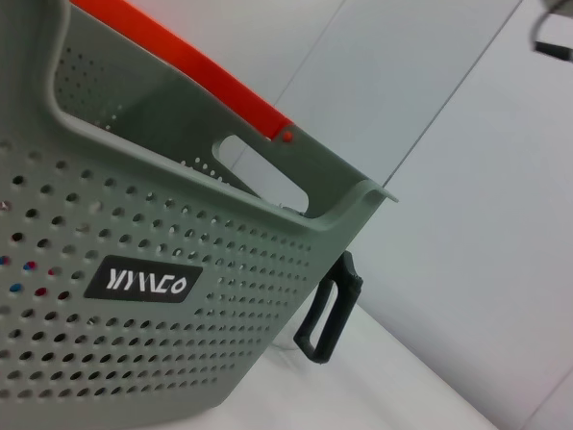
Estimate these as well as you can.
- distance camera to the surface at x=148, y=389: 310 mm.
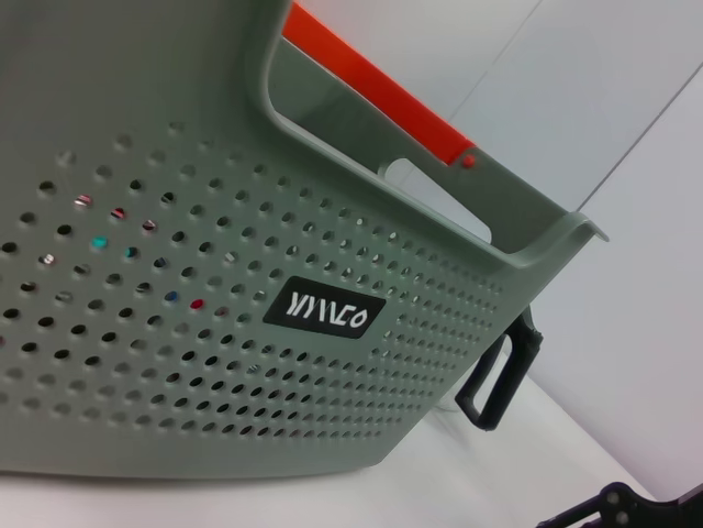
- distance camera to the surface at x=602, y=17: 680 mm.
